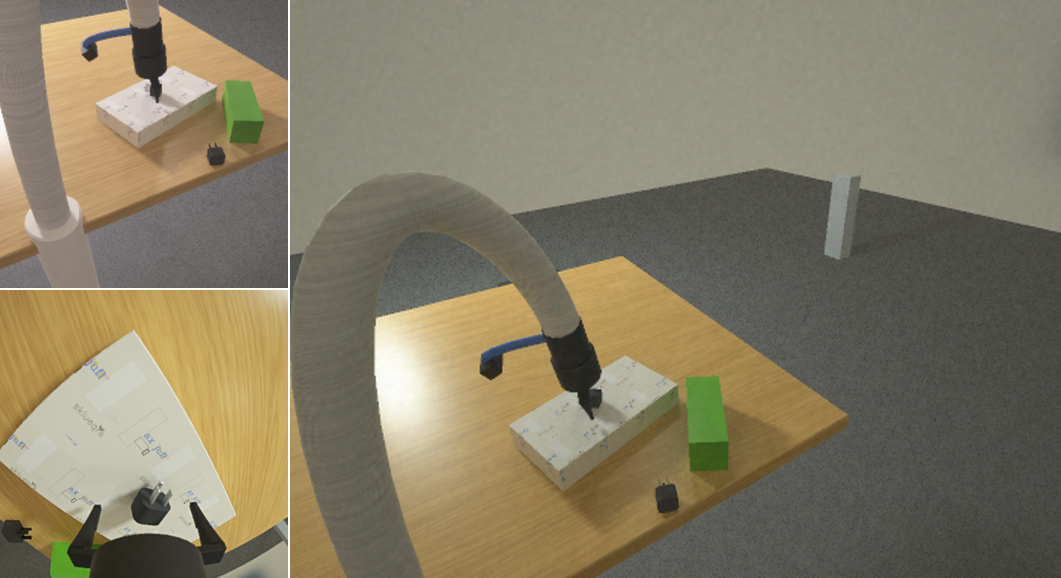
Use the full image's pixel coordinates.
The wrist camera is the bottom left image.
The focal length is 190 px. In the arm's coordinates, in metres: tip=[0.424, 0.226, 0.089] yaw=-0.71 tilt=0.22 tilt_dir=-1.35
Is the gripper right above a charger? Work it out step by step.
Charger: at (15, 531)
Spot straight below the gripper: (141, 492)
Error right in the picture ≈ -0.178 m
Error up in the picture ≈ -0.072 m
Picture right, in the arm's axes = (cos(yaw), sin(yaw)) = (cos(-0.71), sin(-0.71)) = (0.758, -0.652)
Picture up, in the arm's axes = (-sin(yaw), cos(yaw)) = (0.652, 0.758)
Move = error right × picture right + error up × picture up = -0.178 × (0.758, -0.652) + (-0.072) × (0.652, 0.758) = (-0.182, 0.061) m
New position = tip + move = (0.424, 0.226) + (-0.182, 0.061) = (0.242, 0.287) m
Distance to move = √((-0.182)² + 0.061²) = 0.192 m
Lined up (within 0.02 m)? 0.192 ≥ 0.02, so no
